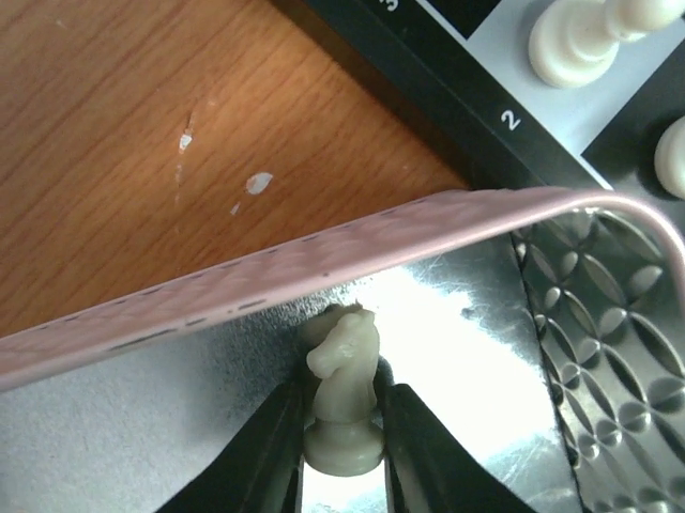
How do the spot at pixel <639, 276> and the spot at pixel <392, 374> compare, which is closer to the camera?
spot at pixel <639, 276>
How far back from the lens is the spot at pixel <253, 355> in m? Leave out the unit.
0.095
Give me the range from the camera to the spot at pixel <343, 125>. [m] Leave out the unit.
0.093
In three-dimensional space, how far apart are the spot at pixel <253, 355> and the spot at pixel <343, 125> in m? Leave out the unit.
0.056
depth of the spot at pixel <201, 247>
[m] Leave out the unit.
0.094
